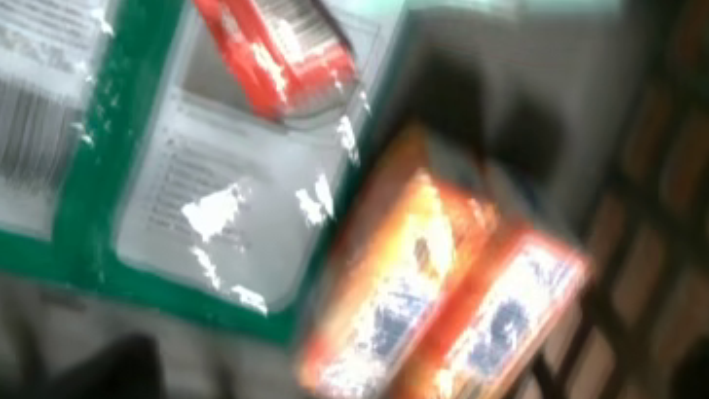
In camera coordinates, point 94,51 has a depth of 19.7 cm.
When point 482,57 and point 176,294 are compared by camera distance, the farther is point 176,294.
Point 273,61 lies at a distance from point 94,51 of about 5.7 cm.
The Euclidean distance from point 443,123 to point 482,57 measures 2.5 cm.
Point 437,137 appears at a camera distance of 20.6 cm.
